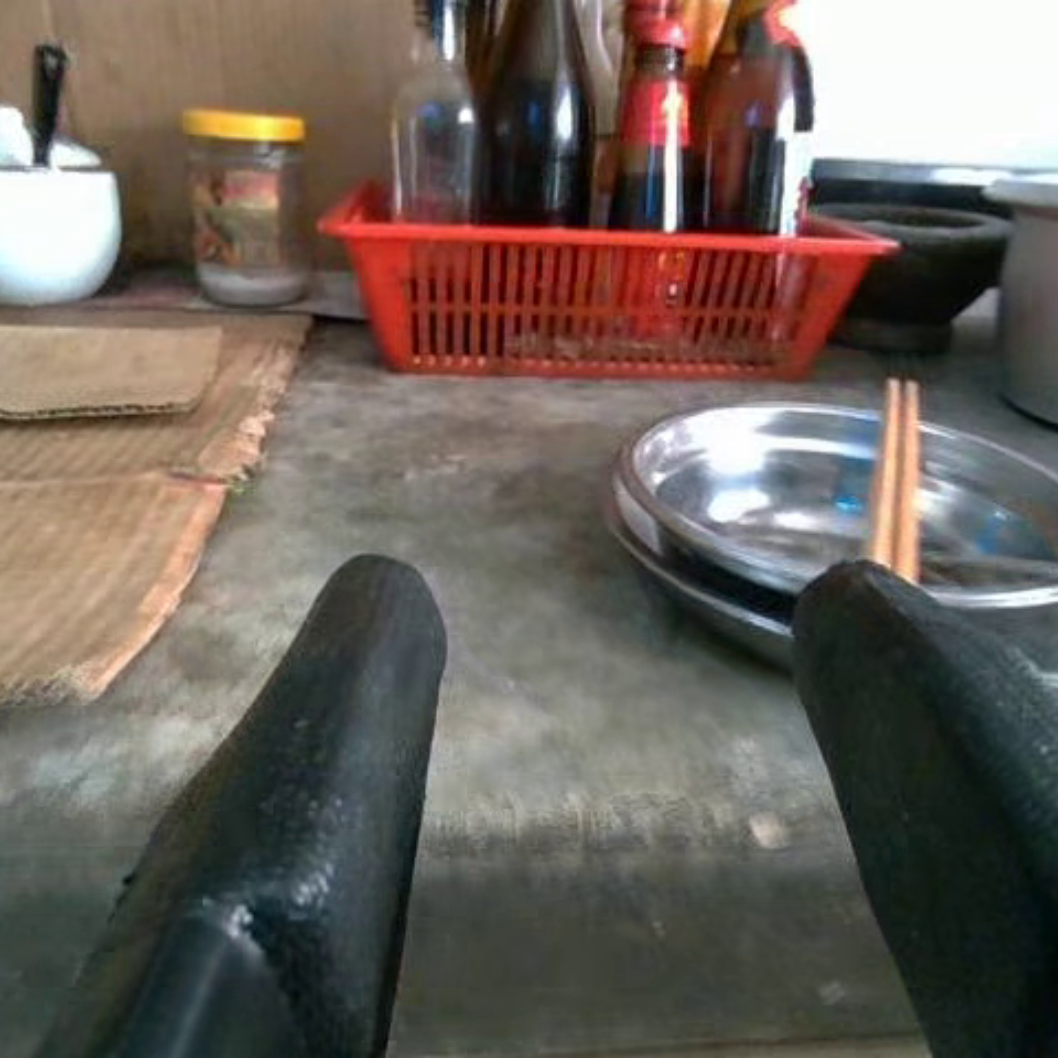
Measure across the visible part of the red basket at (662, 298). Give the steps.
Real span: about 26.8 cm
Edge pixels: (360, 276), (840, 311)
Span in the image = sqrt((840 - 360)^2 + (311 - 276)^2) = 481 px
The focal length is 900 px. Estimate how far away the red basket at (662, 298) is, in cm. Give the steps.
Distance from the camera = focal length * real span / span in the image = 900 * 26.8 / 481 = 50.1 cm
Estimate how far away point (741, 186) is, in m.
0.500
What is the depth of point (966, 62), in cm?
68.4
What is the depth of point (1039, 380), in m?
0.483
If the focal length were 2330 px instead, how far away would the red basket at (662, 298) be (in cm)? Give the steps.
Distance from the camera = focal length * real span / span in the image = 2330 * 26.8 / 481 = 129.8 cm
